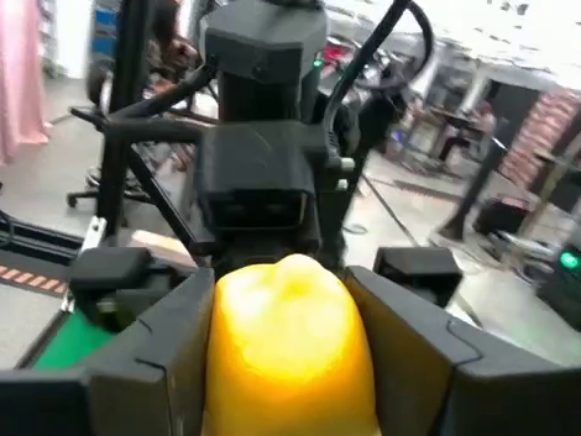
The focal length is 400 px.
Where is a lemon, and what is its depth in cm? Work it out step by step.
Position in the image: (291, 340)
Opposite edges: (208, 349), (368, 349)
Size in the image = 368 - 208 = 160 px
Actual size ~ 3.5 cm
Depth = focal length * actual size / size in the image = 400 * 3.5 / 160 = 8.8 cm
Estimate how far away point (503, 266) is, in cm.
360.5
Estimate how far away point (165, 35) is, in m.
2.23
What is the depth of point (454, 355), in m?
0.06
